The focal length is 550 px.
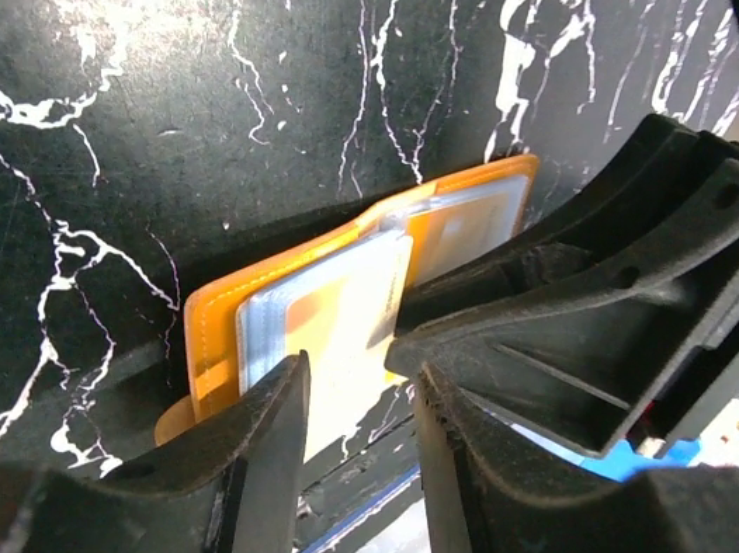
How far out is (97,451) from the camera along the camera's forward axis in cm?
15.6

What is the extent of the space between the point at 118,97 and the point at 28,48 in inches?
0.68

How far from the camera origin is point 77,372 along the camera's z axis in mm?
137

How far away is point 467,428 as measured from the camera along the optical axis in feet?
0.299

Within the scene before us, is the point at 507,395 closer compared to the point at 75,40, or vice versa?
the point at 75,40

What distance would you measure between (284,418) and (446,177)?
119 millimetres

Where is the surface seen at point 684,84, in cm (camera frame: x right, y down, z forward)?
(17.2, -10.4, 30.2)

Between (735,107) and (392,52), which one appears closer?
(392,52)

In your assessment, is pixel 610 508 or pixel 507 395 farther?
pixel 507 395

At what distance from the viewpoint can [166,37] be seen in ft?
0.357

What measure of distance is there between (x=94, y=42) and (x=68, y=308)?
0.059 m

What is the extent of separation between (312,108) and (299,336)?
0.211 ft

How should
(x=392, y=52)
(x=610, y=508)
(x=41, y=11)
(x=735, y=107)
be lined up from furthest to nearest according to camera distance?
(x=735, y=107)
(x=392, y=52)
(x=41, y=11)
(x=610, y=508)

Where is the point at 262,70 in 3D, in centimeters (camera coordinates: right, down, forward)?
(-2.5, -4.7, 12.7)

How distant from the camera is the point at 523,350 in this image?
0.597 feet

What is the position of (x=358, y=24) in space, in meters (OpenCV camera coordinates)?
(-0.003, -0.062, 0.138)

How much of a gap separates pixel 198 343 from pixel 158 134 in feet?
0.173

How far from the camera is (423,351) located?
0.602ft

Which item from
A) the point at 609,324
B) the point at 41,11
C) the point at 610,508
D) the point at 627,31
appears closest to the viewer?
the point at 610,508

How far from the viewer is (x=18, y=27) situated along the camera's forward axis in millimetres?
92

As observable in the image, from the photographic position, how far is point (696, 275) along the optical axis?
6.18 inches

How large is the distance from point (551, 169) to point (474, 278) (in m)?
0.085

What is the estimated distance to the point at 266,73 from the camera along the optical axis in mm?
128
